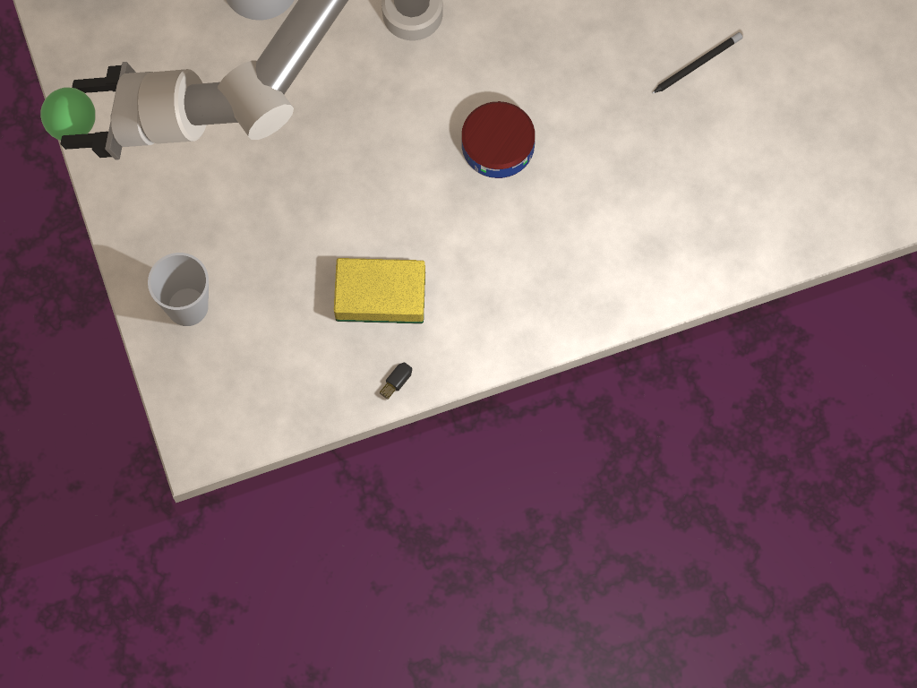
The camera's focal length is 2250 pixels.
Input: Using depth, how far is the cup seen at column 180, row 288 from the spot at pixel column 501, row 165?
Output: 1.3 feet
Input: What's the depth to the ball seen at column 67, row 113?
Output: 7.6 feet
Input: depth from camera for the pen seen at column 698, row 63
Output: 8.7 feet
Input: Work out how far the spot at pixel column 195, row 90 is from the camera's viewpoint.
Output: 7.5 feet
Input: What distance is there between the pen seen at column 698, row 63 and the can seen at column 498, row 140?
Output: 0.9 feet
Input: Kindly provide the distance between the ball seen at column 67, row 113 and the spot at pixel column 576, row 208.
Output: 2.0 feet
Input: I want to know how far the cup seen at column 180, row 288 is from the camera.
Output: 8.4 feet
